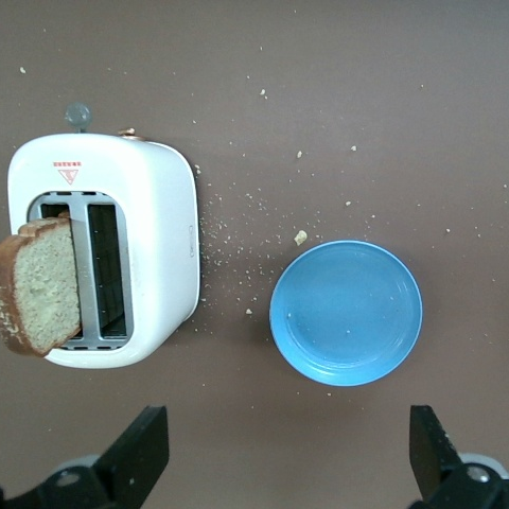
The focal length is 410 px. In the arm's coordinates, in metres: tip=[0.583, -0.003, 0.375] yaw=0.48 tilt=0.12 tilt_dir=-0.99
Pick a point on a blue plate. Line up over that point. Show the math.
Blue plate: at (347, 312)
Spot straight below the gripper: (305, 245)
Offset right in the picture ≈ 0.054 m
Offset up in the picture ≈ -0.090 m
Picture right, in the arm's axes = (cos(yaw), sin(yaw)) = (cos(0.48), sin(0.48)) = (0.887, 0.462)
Picture up, in the arm's axes = (-sin(yaw), cos(yaw)) = (-0.462, 0.887)
Move = offset right × picture right + offset up × picture up = 0.054 × (0.887, 0.462) + (-0.090) × (-0.462, 0.887) = (0.089, -0.055) m
New position = tip + move = (0.583, -0.003) + (0.089, -0.055) = (0.672, -0.058) m
Length of the move = √(0.089² + (-0.055)²) = 0.105 m
Lined up to begin with (within 0.02 m)? 0.105 ≥ 0.02, so no
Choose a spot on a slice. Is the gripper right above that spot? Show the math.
Slice: at (33, 296)
Spot straight below the gripper: (305, 245)
Offset right in the picture ≈ -0.212 m
Offset up in the picture ≈ 0.003 m
Picture right, in the arm's axes = (cos(yaw), sin(yaw)) = (cos(0.48), sin(0.48)) = (0.887, 0.462)
Picture up, in the arm's axes = (-sin(yaw), cos(yaw)) = (-0.462, 0.887)
Move = offset right × picture right + offset up × picture up = -0.212 × (0.887, 0.462) + 0.003 × (-0.462, 0.887) = (-0.189, -0.095) m
New position = tip + move = (0.583, -0.003) + (-0.189, -0.095) = (0.394, -0.098) m
Length of the move = √((-0.189)² + (-0.095)²) = 0.212 m
Lined up (within 0.02 m)? 0.212 ≥ 0.02, so no
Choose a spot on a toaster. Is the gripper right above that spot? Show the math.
Toaster: at (125, 188)
Spot straight below the gripper: (305, 245)
Offset right in the picture ≈ -0.154 m
Offset up in the picture ≈ 0.083 m
Picture right, in the arm's axes = (cos(yaw), sin(yaw)) = (cos(0.48), sin(0.48)) = (0.887, 0.462)
Picture up, in the arm's axes = (-sin(yaw), cos(yaw)) = (-0.462, 0.887)
Move = offset right × picture right + offset up × picture up = -0.154 × (0.887, 0.462) + 0.083 × (-0.462, 0.887) = (-0.175, 0.002) m
New position = tip + move = (0.583, -0.003) + (-0.175, 0.002) = (0.408, -0.001) m
Length of the move = √((-0.175)² + 0.002²) = 0.175 m
Lined up (within 0.02 m)? 0.175 ≥ 0.02, so no
